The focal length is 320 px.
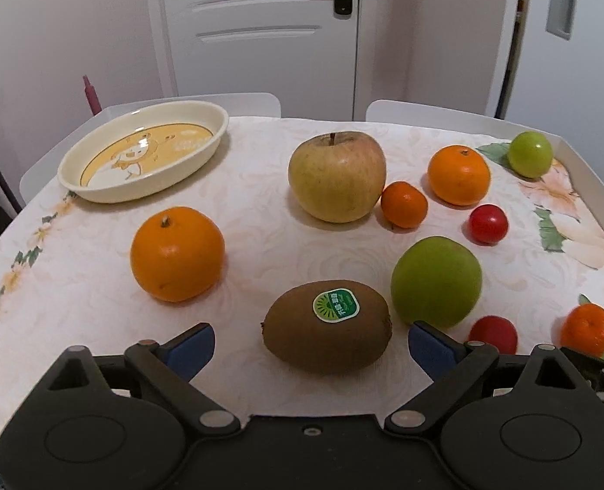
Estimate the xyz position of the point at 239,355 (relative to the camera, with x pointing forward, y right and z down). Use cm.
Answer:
(16.7, -3.5, 6.0)

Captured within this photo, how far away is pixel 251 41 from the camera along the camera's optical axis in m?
1.034

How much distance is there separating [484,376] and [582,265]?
0.228 m

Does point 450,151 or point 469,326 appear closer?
point 469,326

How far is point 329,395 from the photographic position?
5.91 inches

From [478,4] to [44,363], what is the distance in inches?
26.31

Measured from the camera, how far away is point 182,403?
64 millimetres

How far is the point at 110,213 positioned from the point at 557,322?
0.374 meters

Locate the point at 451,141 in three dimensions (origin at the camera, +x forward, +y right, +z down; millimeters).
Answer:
(341, 176, -124)

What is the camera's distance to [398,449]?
0.050m

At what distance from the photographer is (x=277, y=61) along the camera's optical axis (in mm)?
1084

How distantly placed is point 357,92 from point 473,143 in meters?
0.914

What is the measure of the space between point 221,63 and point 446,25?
892 millimetres

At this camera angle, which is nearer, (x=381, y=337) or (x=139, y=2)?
(x=381, y=337)

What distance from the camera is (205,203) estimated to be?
0.264 metres

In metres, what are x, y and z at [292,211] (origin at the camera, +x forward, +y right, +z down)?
(0.252, -0.008, -0.026)

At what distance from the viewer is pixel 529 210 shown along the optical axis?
0.254m

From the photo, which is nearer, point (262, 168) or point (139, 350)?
point (139, 350)

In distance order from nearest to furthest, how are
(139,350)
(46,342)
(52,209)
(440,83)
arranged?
1. (139,350)
2. (46,342)
3. (52,209)
4. (440,83)

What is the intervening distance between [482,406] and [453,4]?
71.1cm

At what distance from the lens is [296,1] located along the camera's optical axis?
90.6 centimetres

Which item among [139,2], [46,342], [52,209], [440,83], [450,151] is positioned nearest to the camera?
[46,342]

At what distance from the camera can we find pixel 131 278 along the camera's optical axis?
0.679ft
